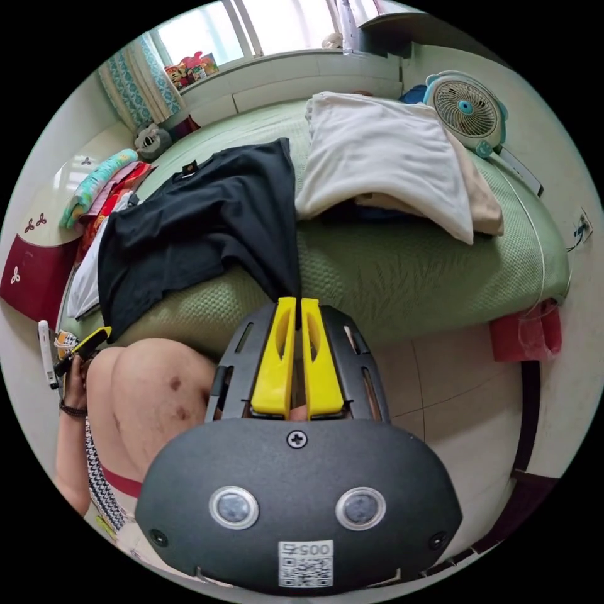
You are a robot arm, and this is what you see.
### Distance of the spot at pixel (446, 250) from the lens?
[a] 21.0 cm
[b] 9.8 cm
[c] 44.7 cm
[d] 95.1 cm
[a] 21.0 cm

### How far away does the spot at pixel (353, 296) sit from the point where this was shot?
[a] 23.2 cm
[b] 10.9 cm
[a] 23.2 cm

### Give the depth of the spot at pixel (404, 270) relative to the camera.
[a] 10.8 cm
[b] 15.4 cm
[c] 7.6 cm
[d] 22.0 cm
[d] 22.0 cm

